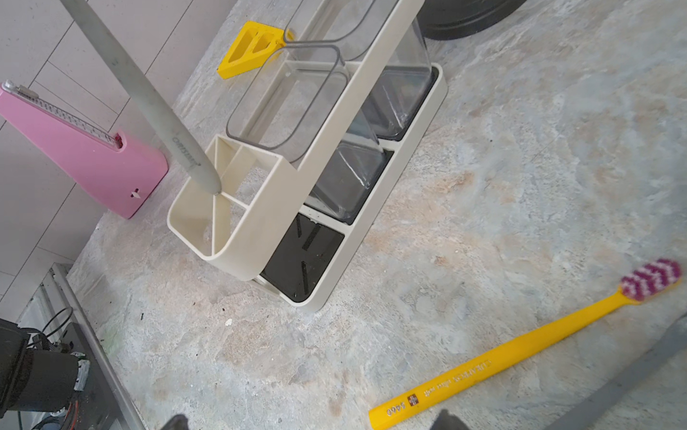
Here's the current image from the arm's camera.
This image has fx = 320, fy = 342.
Question: how far the spot at pixel <421, 67> from the spot at pixel <269, 301>
A: 4 in
B: 6 in
C: 9 in
D: 3 in
Answer: C

Question: How far does the camera sit from the spot at pixel <264, 33>?
A: 13 in
B: 20 in
Answer: B

Question: I'd like to know the distance between the spot at pixel <525, 310> and the spot at pixel <114, 244>.
A: 22 in
B: 14 in
Answer: A

Question: The spot at pixel <325, 311> is how far from the camera?
A: 10 in
B: 7 in
Answer: A

